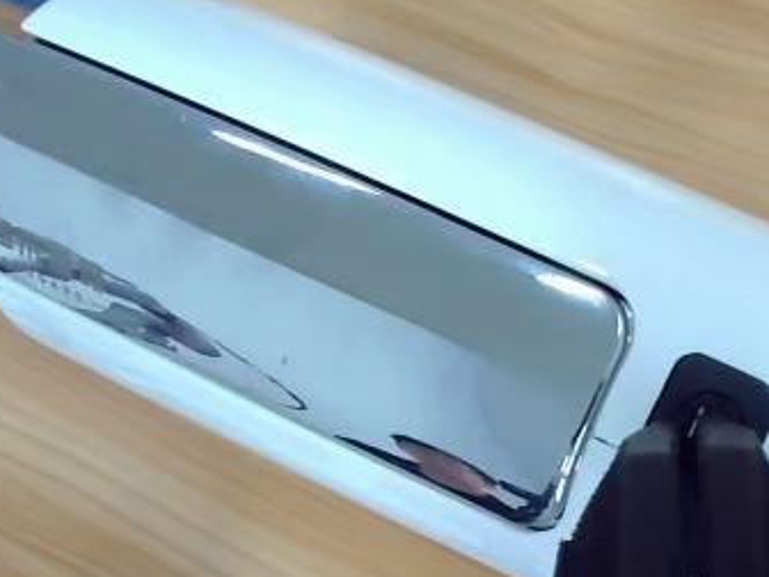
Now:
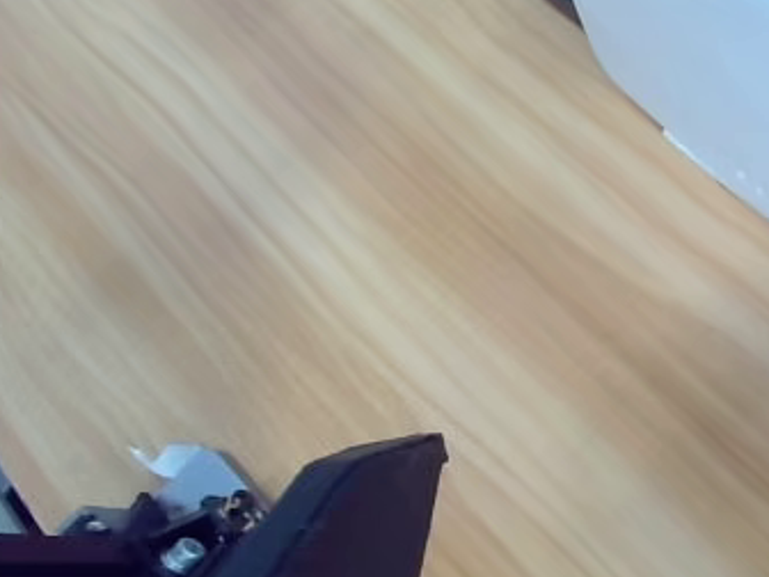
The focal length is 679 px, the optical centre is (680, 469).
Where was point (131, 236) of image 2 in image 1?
out of view
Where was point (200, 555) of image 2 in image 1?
out of view
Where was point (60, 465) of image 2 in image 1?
out of view
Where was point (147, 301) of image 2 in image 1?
out of view
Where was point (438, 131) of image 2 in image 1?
hidden
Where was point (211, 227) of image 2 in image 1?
out of view
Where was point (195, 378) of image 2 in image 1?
out of view
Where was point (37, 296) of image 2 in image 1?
out of view
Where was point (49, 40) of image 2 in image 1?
out of view
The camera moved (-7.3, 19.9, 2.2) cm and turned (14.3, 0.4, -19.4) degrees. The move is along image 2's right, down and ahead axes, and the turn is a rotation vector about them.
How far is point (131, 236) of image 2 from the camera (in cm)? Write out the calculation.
Match in image 1: out of view, so can't triangulate
Depth by eye ≈ 38.1 cm
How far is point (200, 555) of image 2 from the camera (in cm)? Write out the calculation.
Match in image 1: out of view, so can't triangulate
Depth by eye ≈ 30.9 cm
